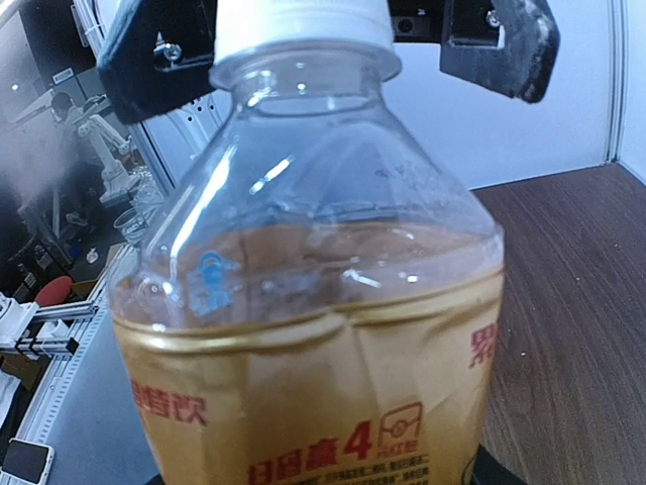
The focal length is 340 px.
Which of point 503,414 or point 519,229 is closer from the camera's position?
point 503,414

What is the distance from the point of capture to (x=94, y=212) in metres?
3.139

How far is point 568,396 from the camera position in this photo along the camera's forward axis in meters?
0.281

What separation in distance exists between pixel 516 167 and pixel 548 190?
0.104m

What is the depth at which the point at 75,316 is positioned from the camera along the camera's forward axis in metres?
0.641

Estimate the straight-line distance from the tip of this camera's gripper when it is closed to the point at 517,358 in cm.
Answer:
34.2

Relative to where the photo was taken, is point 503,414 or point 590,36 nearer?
point 503,414

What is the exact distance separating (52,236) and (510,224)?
3.639m

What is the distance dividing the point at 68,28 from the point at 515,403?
104.0 cm

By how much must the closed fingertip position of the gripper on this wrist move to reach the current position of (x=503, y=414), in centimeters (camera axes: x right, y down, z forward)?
(18.3, 12.9, 20.5)

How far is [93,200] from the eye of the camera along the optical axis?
3114mm

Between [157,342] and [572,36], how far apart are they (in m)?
0.774

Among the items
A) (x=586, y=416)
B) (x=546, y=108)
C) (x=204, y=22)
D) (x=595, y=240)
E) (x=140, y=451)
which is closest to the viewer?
(x=204, y=22)

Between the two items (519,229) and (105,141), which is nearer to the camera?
(519,229)

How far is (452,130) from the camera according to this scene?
60.2cm

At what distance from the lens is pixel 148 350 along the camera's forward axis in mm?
48

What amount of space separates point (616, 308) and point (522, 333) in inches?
5.72

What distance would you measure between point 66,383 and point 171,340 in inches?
27.65

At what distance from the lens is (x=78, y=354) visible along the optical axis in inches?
21.50

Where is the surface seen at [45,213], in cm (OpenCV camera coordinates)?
(-275.2, -26.1, 255.0)

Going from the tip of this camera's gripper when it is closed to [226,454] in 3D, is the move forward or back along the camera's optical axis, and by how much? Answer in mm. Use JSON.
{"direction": "back", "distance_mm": 44}

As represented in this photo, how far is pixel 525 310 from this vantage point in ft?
1.266

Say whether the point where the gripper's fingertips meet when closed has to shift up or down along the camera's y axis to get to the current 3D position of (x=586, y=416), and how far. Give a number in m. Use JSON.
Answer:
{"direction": "down", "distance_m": 0.131}

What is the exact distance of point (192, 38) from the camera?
0.304ft

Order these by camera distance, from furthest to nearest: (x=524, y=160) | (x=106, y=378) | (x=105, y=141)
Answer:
(x=105, y=141)
(x=524, y=160)
(x=106, y=378)

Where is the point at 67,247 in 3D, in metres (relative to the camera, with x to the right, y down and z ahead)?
(-2.643, 0.067, 2.779)

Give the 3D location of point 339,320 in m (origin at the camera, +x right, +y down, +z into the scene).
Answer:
(0.002, 0.012, 0.051)
